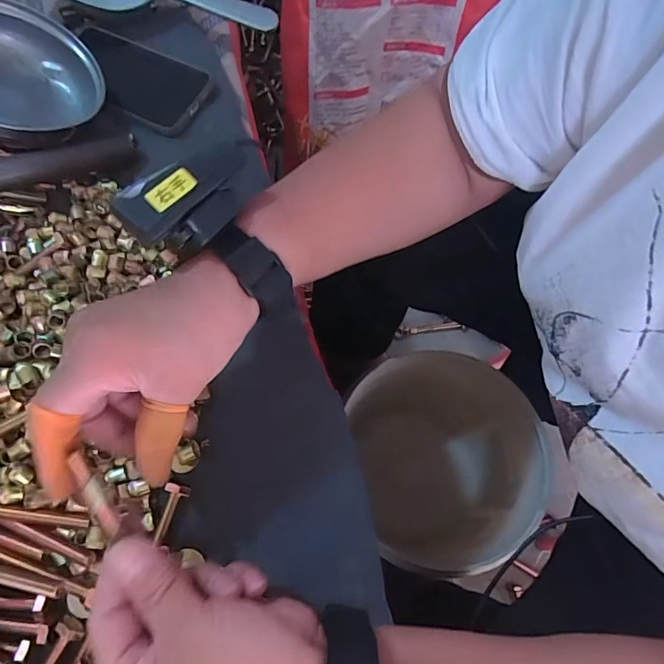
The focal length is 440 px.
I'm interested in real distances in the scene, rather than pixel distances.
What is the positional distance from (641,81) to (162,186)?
222 millimetres

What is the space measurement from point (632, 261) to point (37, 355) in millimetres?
364

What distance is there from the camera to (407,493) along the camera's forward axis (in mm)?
812

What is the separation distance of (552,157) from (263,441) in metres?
0.250

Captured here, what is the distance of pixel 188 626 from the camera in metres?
0.187

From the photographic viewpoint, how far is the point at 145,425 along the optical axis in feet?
0.706

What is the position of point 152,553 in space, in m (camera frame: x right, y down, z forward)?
(-0.086, 0.106, 0.204)

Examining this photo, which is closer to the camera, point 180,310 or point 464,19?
point 180,310

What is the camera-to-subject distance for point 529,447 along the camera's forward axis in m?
0.572

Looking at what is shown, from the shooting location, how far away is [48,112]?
1.375 ft

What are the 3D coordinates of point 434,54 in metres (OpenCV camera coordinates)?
(0.146, -0.401, 0.652)

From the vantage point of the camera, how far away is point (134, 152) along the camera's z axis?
39.1 cm

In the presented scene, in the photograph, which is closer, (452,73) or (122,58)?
(452,73)

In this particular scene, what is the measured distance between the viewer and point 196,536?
27.9 cm

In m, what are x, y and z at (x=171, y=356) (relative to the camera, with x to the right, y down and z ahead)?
(-0.078, 0.012, 0.208)

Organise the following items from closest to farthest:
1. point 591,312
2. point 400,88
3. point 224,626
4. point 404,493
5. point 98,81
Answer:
point 224,626 → point 591,312 → point 98,81 → point 400,88 → point 404,493

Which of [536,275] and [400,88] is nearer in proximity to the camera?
[536,275]

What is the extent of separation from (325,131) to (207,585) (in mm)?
656

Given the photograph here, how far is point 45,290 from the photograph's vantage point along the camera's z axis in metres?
0.321

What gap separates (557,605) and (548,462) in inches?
7.46

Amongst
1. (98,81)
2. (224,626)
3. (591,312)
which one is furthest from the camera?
(98,81)

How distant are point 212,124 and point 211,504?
1.135ft

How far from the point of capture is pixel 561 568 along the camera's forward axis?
40.6 cm
